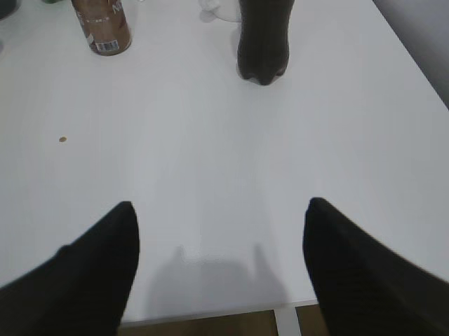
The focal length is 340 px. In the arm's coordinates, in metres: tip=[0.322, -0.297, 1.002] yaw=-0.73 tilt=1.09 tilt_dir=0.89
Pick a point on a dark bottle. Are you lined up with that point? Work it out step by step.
Dark bottle: at (263, 39)
Going straight down, the gripper lands at: (242, 330)
Error right in the image ≈ 0.037 m
Error up in the image ≈ 0.251 m
Image right, in the arm's axes = (cos(yaw), sin(yaw)) = (cos(-0.73), sin(-0.73)) = (0.745, -0.667)
Image up, in the arm's axes = (-sin(yaw), cos(yaw)) = (0.667, 0.745)
Move = error right × image right + error up × image up = 0.037 × (0.745, -0.667) + 0.251 × (0.667, 0.745) = (0.195, 0.162) m
Target = tip + move = (0.322, -0.297) + (0.195, 0.162) = (0.517, -0.135) m
Distance to move = √(0.195² + 0.162²) = 0.254 m
Lined up (within 0.02 m)? 0.254 ≥ 0.02, so no
